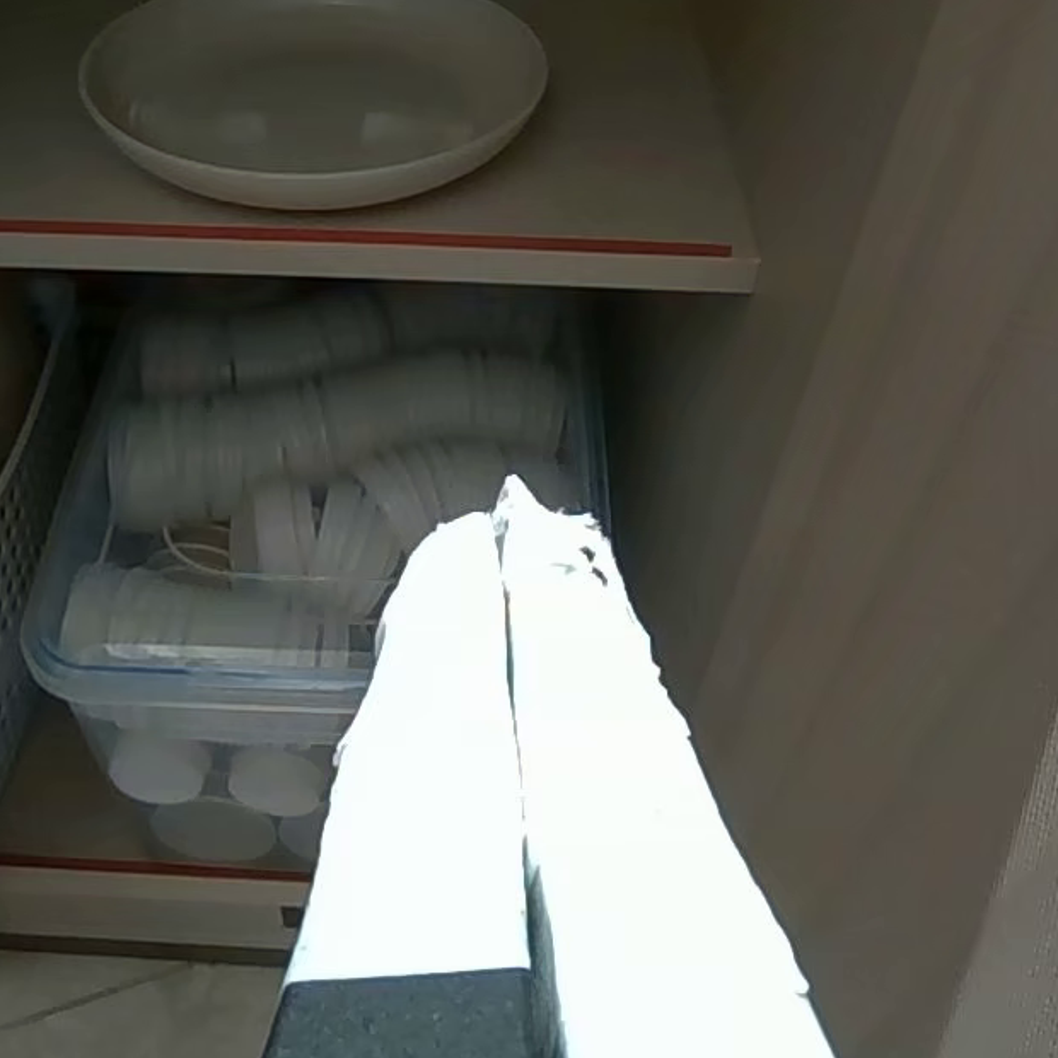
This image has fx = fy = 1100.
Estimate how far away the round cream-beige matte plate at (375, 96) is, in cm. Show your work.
Real span ≈ 19.7 cm
Endpoints: (82, 96), (540, 96)
Apparent span = 540 - 82 = 458 px
Depth = focal length · real span / apparent span = 1100 · 19.7 / 458 = 47.3 cm
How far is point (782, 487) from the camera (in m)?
0.38
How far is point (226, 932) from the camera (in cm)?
69.9
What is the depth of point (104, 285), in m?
0.78
